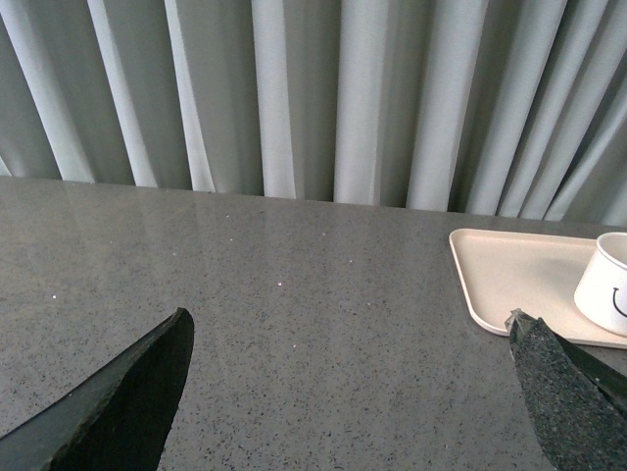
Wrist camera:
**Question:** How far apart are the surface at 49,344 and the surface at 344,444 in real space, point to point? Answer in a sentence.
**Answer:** Going straight from the surface at 49,344 to the surface at 344,444 covers 316 millimetres.

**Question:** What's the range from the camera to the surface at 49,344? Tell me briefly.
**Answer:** The surface at 49,344 is at a depth of 401 millimetres.

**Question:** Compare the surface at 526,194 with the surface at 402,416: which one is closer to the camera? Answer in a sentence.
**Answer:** Depth-wise, of the surface at 526,194 and the surface at 402,416, the nearer is the surface at 402,416.

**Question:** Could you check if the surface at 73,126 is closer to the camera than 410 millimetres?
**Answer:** No

